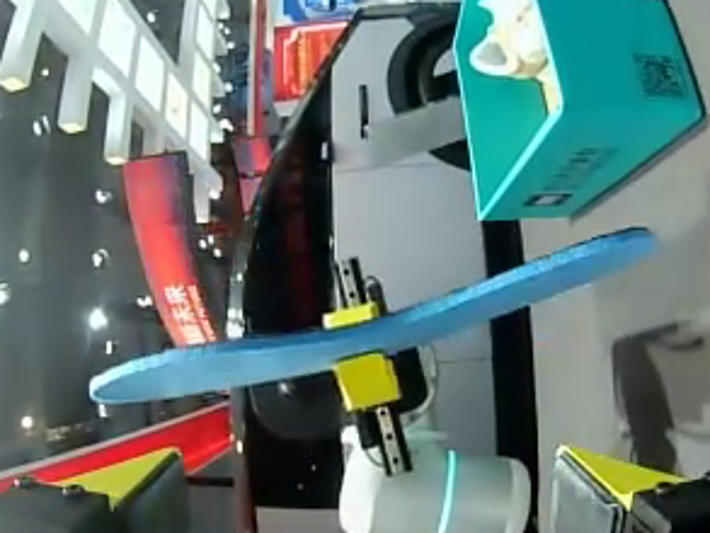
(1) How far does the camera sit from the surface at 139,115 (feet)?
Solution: Looks like 23.2 ft.
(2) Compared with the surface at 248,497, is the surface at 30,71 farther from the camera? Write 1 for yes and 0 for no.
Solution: 1
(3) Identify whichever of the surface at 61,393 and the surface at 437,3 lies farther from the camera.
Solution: The surface at 61,393 is farther.
